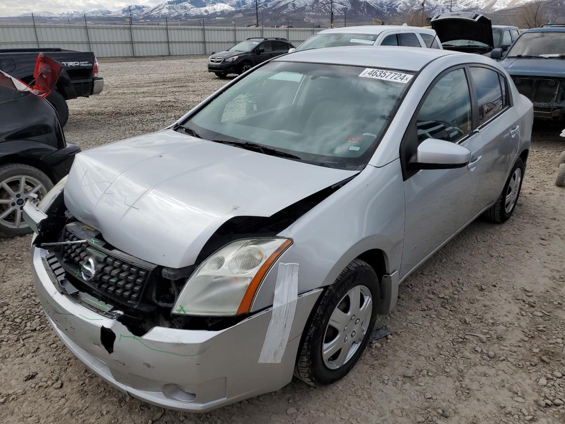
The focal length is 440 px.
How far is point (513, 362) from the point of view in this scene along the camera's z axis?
266 cm

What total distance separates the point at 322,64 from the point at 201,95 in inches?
393

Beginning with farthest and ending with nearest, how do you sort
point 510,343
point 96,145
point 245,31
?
point 245,31 > point 96,145 > point 510,343

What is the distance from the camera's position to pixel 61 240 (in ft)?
7.94

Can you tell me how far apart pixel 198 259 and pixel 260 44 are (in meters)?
17.5

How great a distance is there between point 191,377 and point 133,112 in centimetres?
922

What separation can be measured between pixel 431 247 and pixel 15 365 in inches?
108

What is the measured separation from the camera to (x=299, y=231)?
1.99 metres

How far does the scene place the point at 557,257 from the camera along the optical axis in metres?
3.87

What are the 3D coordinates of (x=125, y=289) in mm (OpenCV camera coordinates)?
(-691, 338, 1940)

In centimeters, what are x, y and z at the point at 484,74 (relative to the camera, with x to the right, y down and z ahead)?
(171, -116, 373)

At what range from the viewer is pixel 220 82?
15.9 m

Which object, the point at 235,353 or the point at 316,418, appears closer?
the point at 235,353

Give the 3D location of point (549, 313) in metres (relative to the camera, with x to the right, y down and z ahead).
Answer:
(1.89, 0.72, 3.13)

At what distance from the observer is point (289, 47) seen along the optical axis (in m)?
19.6

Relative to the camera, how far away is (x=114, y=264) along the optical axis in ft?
6.58

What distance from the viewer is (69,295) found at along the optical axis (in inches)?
82.5

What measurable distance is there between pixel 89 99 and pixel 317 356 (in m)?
11.9

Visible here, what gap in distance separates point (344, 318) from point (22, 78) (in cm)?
771

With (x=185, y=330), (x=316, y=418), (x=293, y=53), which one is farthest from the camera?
(x=293, y=53)

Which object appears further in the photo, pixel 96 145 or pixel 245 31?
pixel 245 31

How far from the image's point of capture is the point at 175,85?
14766mm

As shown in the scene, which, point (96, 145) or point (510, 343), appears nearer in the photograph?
point (510, 343)
